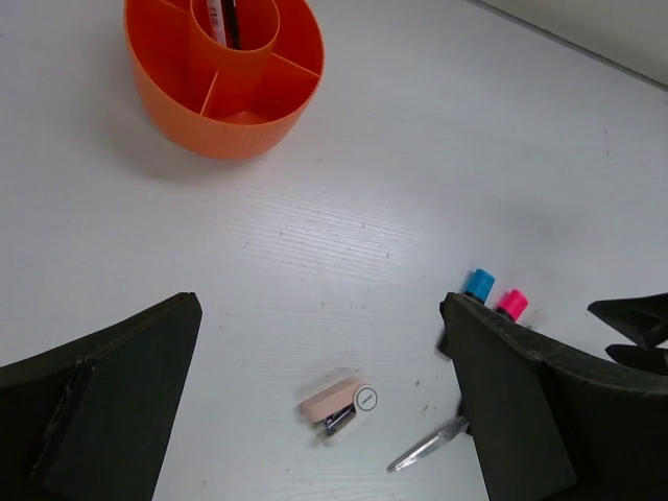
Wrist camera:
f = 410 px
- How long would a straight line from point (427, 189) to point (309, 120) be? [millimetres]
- approximately 152mm
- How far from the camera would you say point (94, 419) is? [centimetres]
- approximately 8.7cm
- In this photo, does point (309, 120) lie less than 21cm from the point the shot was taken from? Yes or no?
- no
